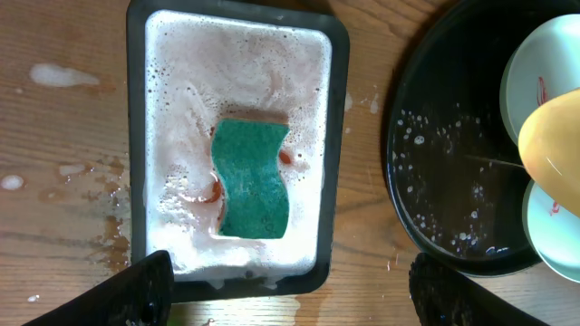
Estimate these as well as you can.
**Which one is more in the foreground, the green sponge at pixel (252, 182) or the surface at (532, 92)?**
the green sponge at pixel (252, 182)

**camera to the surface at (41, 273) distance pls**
roughly 275 mm

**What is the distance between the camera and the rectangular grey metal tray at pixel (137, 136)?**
roughly 255 mm

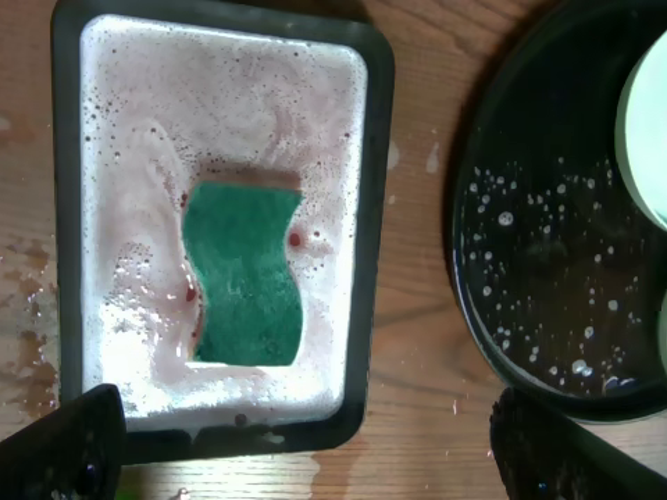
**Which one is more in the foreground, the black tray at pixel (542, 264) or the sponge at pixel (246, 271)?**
the sponge

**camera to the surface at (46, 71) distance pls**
roughly 251 mm

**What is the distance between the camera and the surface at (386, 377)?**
roughly 350 mm

